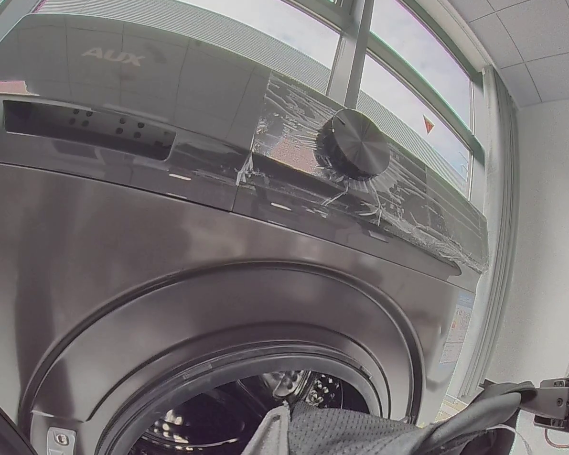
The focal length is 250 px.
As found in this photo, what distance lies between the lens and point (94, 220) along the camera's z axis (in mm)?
130

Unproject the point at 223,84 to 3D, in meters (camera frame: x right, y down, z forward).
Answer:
(-0.041, -0.100, 0.162)

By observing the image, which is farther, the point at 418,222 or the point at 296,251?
the point at 418,222

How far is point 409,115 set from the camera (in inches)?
55.54

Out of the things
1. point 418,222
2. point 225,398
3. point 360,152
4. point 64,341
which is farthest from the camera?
point 225,398

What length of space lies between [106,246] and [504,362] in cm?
259.0

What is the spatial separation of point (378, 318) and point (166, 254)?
198mm

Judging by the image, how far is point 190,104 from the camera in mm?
148

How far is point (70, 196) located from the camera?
4.88 inches

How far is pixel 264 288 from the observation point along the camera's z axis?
7.05 inches

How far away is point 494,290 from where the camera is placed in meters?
1.436

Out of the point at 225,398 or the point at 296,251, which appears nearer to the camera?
the point at 296,251

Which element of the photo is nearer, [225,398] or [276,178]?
[276,178]

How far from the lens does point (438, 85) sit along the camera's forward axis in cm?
156.6

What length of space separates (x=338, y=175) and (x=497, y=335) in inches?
92.77

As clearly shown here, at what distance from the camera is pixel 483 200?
163.5 centimetres

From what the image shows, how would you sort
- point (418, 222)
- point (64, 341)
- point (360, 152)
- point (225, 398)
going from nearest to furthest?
point (64, 341), point (360, 152), point (418, 222), point (225, 398)

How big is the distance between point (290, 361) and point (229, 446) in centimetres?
37.4

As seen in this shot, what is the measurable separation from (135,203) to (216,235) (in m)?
0.055

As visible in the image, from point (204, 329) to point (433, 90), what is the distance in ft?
6.383

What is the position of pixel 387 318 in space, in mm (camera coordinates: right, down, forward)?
(105, 89, 229)

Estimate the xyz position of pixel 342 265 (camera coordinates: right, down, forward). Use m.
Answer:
(0.048, 0.031, 0.201)

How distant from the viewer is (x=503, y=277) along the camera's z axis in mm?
1522
